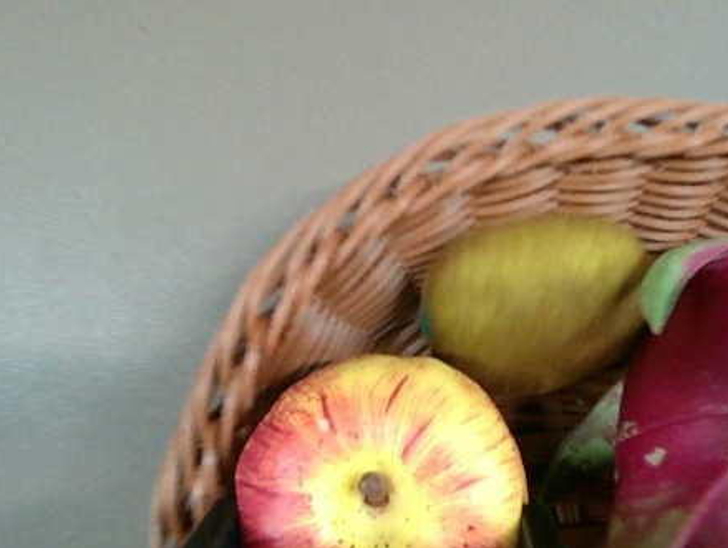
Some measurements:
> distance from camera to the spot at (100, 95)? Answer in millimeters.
That's 238 mm.
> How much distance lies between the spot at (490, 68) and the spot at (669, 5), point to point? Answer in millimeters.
About 74 mm.
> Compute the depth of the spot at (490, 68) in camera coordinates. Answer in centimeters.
Estimated at 23.7 cm.
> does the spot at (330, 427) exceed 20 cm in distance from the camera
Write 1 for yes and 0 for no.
0
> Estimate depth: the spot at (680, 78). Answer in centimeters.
It's about 23.6 cm away.
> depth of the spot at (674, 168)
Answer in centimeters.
Maybe 17.7 cm.
